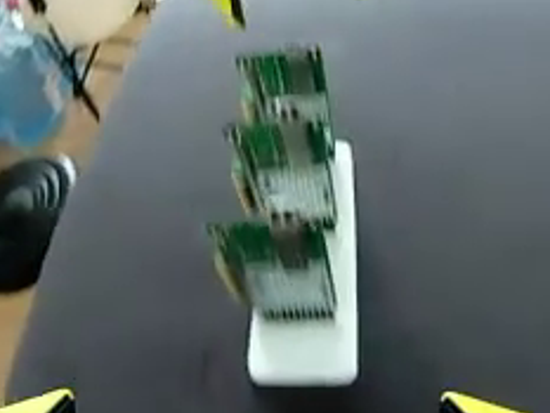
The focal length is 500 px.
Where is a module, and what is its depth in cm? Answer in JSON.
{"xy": [275, 267], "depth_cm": 28.5}
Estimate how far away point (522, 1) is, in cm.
56.6
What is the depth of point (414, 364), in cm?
33.7
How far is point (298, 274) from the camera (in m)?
0.288
